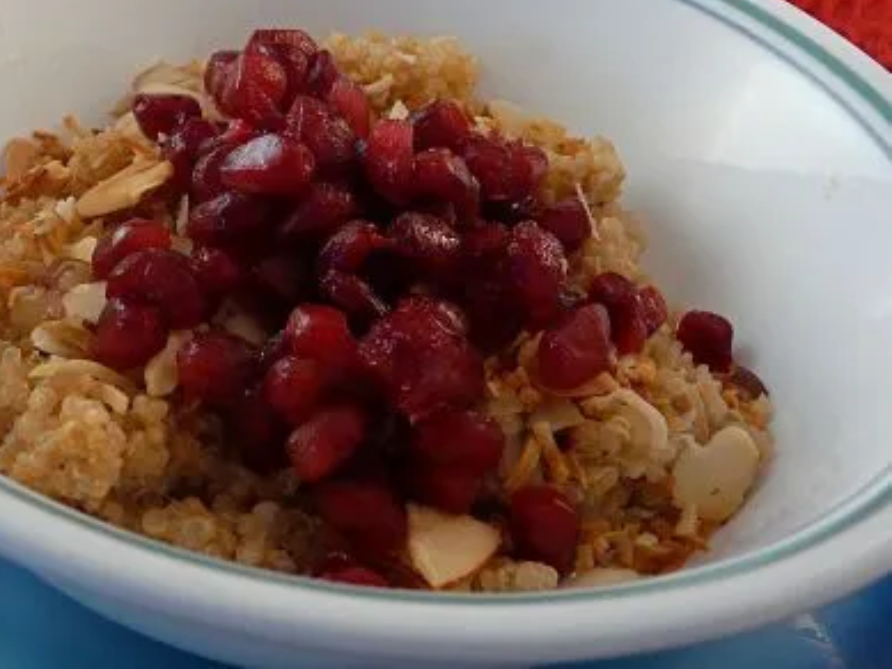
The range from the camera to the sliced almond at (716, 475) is 28.6 cm.
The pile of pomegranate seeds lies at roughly 27.6 cm from the camera.
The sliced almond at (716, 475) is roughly 0.9 cm across.
